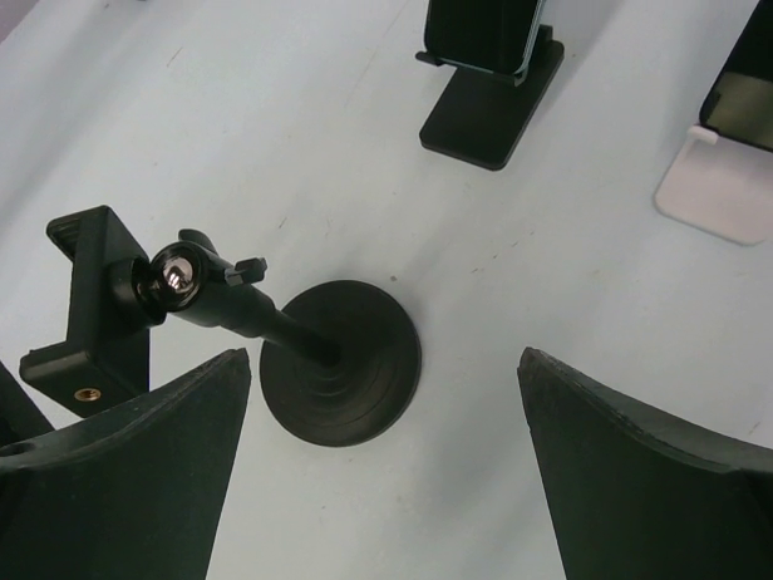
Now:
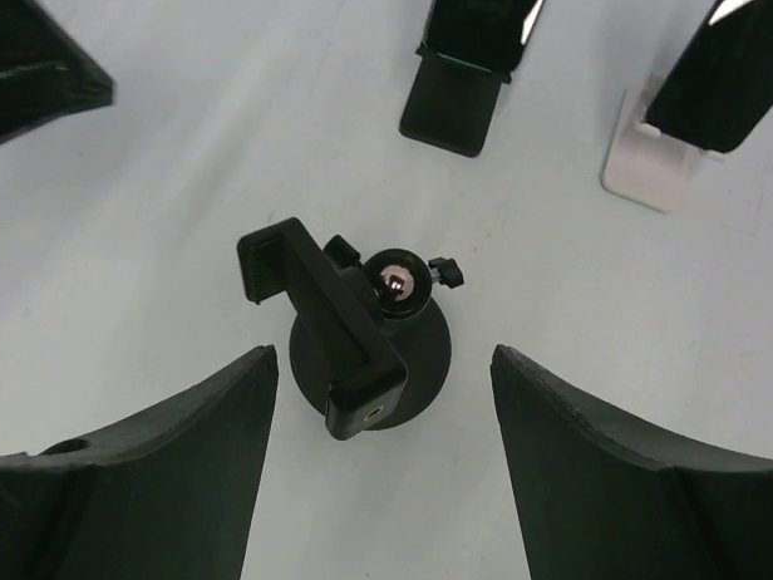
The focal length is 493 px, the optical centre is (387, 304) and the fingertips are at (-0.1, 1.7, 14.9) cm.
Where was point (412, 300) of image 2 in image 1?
[187, 294]
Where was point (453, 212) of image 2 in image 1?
[459, 230]
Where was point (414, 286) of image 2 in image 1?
[192, 278]
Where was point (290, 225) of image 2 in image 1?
[94, 212]
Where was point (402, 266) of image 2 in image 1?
[184, 258]
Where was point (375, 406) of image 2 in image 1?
[86, 388]
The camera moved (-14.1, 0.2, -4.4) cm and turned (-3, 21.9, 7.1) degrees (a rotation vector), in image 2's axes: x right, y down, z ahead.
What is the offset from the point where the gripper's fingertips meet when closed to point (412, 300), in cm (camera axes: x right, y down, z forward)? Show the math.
In image 1: (187, 294)
Lens distortion: small
Without the rotation = (187, 294) rotated by (3, -21.9, -7.1) degrees = (-90, 307)
Disparity in x = -90 - 412 = -502 px
Pixels from centre = -90 - 387 = -477 px
Depth = (focal length * move right - pixels from centre * move ahead) / disparity = (493 * (-14.1) - (-477) * (-4.4)) / (-502) = (-6951.3 - 2098.8) / (-502) = -9050.1 / (-502) = 18.0 cm
Right of the camera = (x - centre x) * depth / focal length = (412 - 387) * 18.0 / 493 = 0.9 cm
Down from the camera = (y - centre y) * depth / focal length = (300 - 304) * 18.0 / 493 = -0.1 cm
From the fingertips = (right, down, depth) - fingertips = (0.9, -0.1, 18.0) - (-0.1, 1.7, 14.9) = (1.0, -1.8, 3.1) cm
Would closing now pinch that exact spot? no
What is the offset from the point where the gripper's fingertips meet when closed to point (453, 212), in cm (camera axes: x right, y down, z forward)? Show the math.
In image 1: (459, 230)
Lens distortion: small
Without the rotation = (459, 230) rotated by (3, -21.9, -7.1) degrees = (256, 205)
Disparity in x = 256 - 453 = -197 px
Pixels from centre = 256 - 387 = -131 px
Depth = (focal length * move right - pixels from centre * move ahead) / disparity = (493 * (-14.1) - (-131) * (-4.4)) / (-197) = (-6951.3 - 576.4) / (-197) = -7527.7 / (-197) = 38.2 cm
Right of the camera = (x - centre x) * depth / focal length = (453 - 387) * 38.2 / 493 = 5.1 cm
Down from the camera = (y - centre y) * depth / focal length = (212 - 304) * 38.2 / 493 = -7.1 cm
From the fingertips = (right, down, depth) - fingertips = (5.1, -7.1, 38.2) - (-0.1, 1.7, 14.9) = (5.2, -8.8, 23.3) cm
Would closing now pinch that exact spot? no
